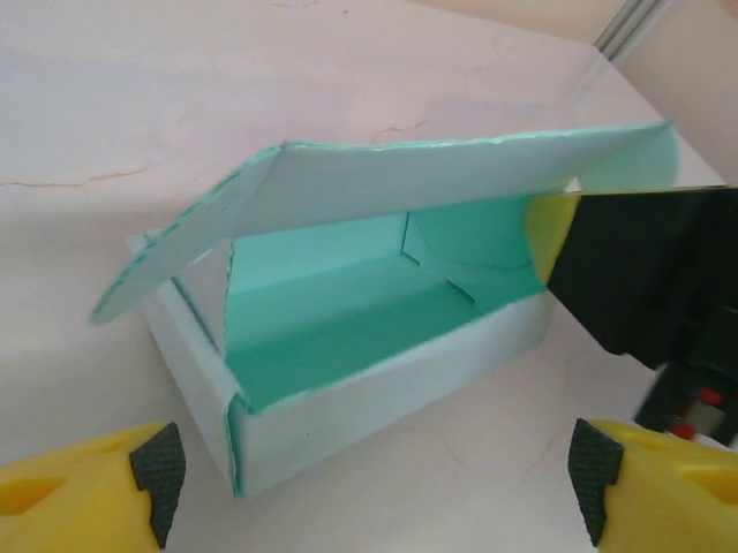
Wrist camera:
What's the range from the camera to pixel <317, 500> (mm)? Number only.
180

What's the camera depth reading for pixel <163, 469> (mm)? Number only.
89

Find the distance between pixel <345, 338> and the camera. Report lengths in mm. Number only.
214

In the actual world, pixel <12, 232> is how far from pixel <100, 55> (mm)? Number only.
147

